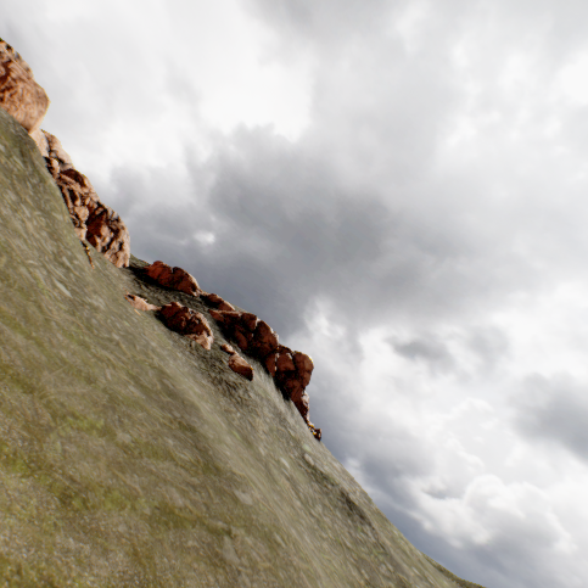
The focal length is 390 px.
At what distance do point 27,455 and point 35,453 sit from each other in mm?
332

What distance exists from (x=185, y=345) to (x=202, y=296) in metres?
17.3

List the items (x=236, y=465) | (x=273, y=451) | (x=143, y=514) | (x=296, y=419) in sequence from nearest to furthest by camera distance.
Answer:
(x=143, y=514) → (x=236, y=465) → (x=273, y=451) → (x=296, y=419)

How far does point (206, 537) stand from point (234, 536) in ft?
5.12

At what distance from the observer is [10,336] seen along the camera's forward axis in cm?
1299

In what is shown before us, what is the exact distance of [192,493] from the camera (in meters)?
15.0

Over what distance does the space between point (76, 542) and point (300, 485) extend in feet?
78.2

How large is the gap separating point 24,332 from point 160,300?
3241 centimetres

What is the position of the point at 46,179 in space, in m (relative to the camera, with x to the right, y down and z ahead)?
(-20.85, -9.69, 32.26)

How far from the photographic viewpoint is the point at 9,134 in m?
30.6

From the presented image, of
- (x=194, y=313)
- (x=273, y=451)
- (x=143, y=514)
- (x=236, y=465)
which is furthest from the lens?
(x=194, y=313)

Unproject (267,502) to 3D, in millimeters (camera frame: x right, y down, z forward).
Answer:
(-1313, 9892, 19129)

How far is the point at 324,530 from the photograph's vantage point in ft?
89.0

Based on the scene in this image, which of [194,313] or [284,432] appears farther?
[194,313]

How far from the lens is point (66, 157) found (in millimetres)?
72756

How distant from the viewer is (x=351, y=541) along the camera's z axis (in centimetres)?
2938

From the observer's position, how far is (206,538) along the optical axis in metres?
13.1

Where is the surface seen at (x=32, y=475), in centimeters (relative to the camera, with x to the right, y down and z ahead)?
(-623, 428, 945)

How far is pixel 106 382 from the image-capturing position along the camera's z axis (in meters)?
17.3

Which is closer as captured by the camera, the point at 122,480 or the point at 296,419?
the point at 122,480

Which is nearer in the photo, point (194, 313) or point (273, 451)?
point (273, 451)

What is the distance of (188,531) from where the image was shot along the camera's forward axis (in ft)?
41.8

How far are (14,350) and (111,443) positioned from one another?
14.6 ft
